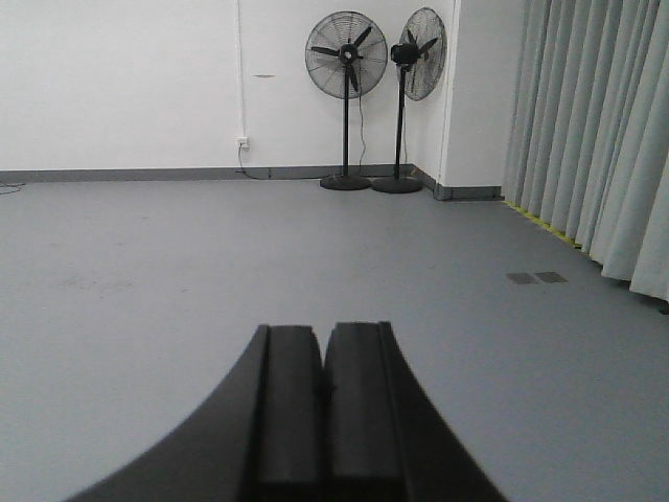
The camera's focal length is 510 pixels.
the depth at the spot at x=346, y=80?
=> 3.87 metres
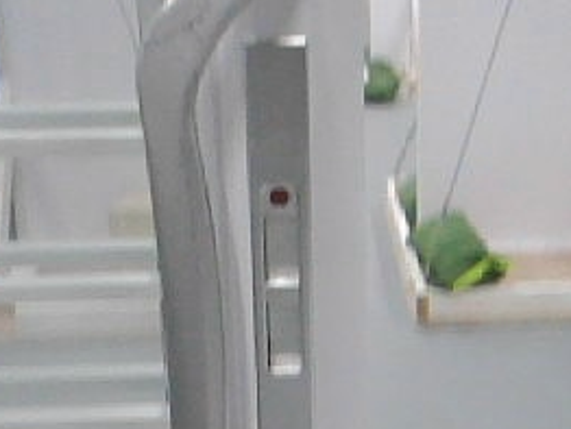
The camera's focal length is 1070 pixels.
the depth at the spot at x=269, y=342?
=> 0.48 metres
